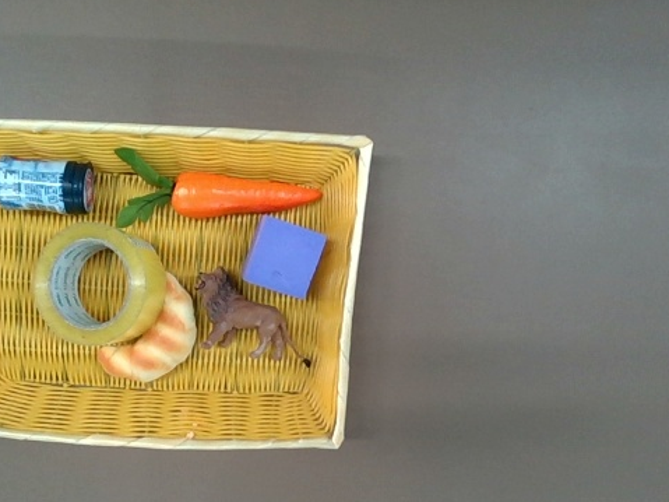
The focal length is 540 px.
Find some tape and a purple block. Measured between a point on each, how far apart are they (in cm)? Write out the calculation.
Tape: pixel (77, 244), depth ≈ 49.1 cm
Purple block: pixel (285, 252), depth ≈ 48.9 cm
Gap in the image plane ≈ 19.0 cm
Depth gap = 49.1 − 48.9 = 0.2 cm
Distance = √(gap in the image plane² + depth gap²) = √(19.0² + 0.2²) = 19.0 cm
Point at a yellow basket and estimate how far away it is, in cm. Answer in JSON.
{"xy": [11, 381], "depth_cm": 56.1}
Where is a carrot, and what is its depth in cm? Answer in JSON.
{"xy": [199, 195], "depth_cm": 50.3}
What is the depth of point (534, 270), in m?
0.565
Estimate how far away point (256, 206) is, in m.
0.518
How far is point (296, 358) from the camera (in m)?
0.565
